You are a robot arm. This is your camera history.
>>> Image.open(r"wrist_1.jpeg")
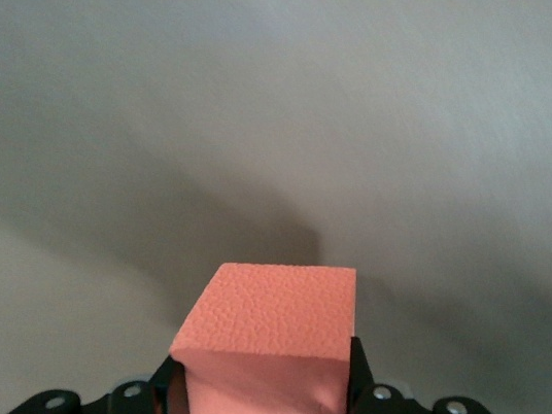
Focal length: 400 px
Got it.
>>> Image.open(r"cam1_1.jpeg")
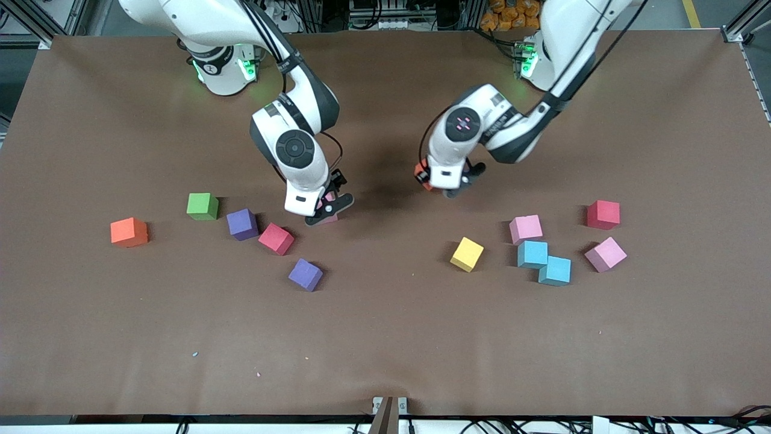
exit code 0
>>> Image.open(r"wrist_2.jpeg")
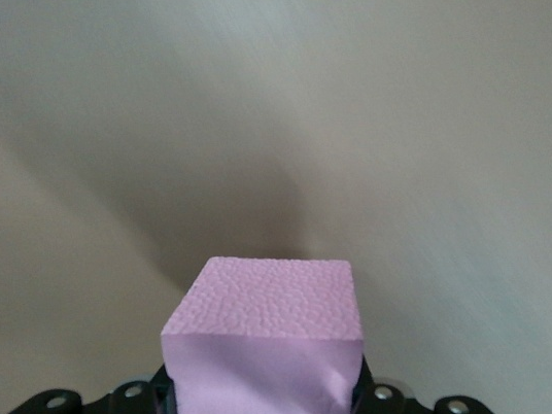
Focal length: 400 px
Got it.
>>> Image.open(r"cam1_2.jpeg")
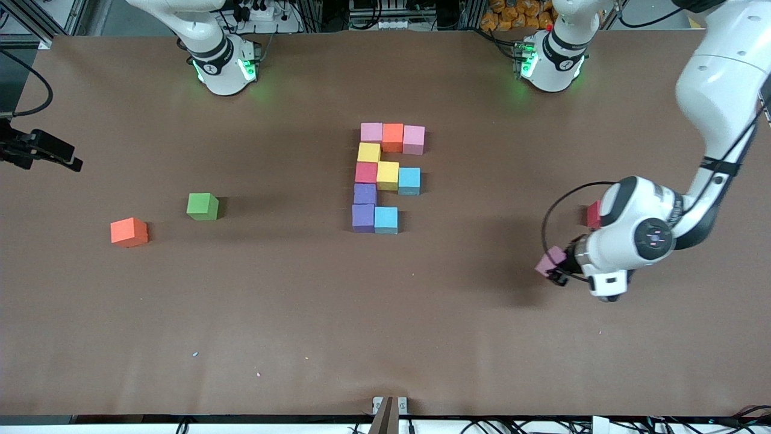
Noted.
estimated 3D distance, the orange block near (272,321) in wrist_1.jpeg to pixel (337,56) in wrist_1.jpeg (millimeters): 114
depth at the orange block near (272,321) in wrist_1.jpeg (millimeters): 135
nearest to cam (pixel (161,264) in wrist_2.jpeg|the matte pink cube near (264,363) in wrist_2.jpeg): matte pink cube near (264,363) in wrist_2.jpeg
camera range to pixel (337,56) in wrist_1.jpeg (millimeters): 173
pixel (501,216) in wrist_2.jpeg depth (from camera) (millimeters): 199
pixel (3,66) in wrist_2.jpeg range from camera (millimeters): 205
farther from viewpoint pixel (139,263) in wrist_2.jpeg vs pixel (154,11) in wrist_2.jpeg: pixel (139,263) in wrist_2.jpeg
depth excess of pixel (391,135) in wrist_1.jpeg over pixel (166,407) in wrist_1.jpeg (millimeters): 59
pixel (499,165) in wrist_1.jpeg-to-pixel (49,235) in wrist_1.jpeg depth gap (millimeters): 40
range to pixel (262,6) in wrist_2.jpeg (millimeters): 188
